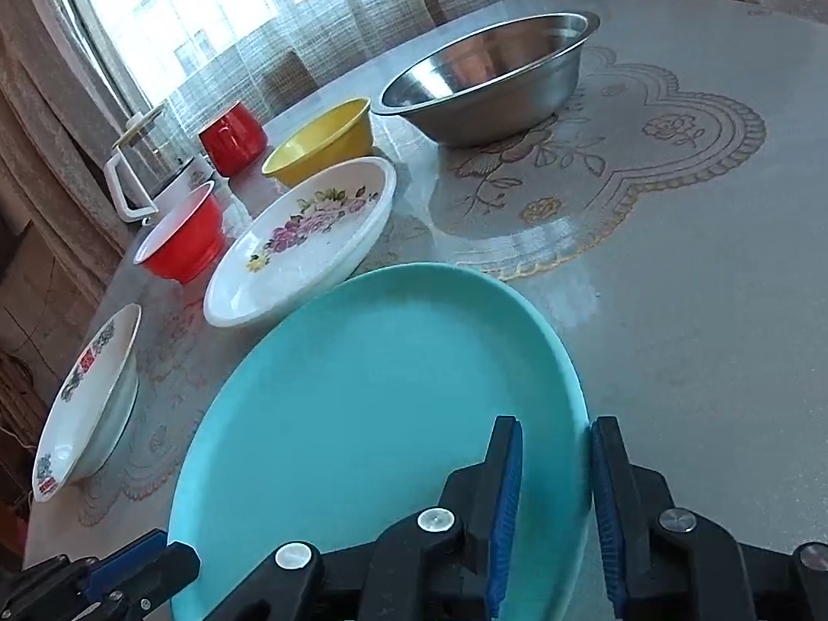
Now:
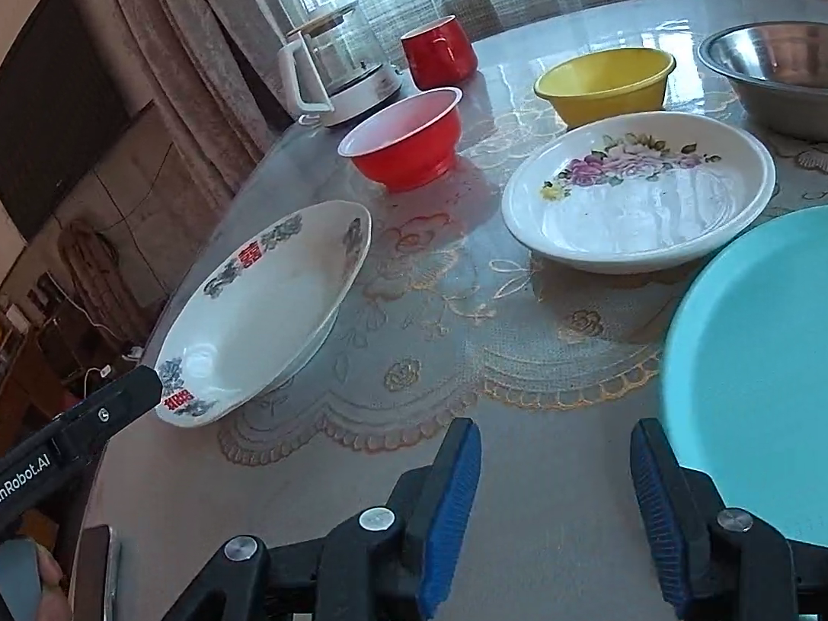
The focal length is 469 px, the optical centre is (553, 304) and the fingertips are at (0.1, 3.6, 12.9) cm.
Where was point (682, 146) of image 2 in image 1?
[356, 191]
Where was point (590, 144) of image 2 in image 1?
[288, 211]
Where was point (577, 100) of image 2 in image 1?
[290, 168]
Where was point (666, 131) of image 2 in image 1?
[343, 181]
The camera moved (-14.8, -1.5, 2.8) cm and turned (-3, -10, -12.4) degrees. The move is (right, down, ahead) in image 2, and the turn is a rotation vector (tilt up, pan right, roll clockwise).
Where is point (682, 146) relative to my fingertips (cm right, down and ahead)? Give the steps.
Match in image 1: (356, 191)
Lens distortion: too large to triangulate
Depth by eye ~ 28.8 cm
Right of the camera ~ 8.5 cm
Down from the camera ~ -10.4 cm
Offset = (right, down, depth) - fingertips = (8.5, -10.4, 28.8) - (0.1, 3.6, 12.9) = (8.4, -14.0, 15.9) cm
Between the fingers? no
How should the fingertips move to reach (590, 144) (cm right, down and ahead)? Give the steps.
Match in image 1: (288, 211)
Lens distortion: too large to triangulate
Depth by eye ~ 30.4 cm
Right of the camera ~ 2.5 cm
Down from the camera ~ -10.9 cm
Offset = (right, down, depth) - fingertips = (2.5, -10.9, 30.4) - (0.1, 3.6, 12.9) = (2.4, -14.5, 17.5) cm
Between the fingers? no
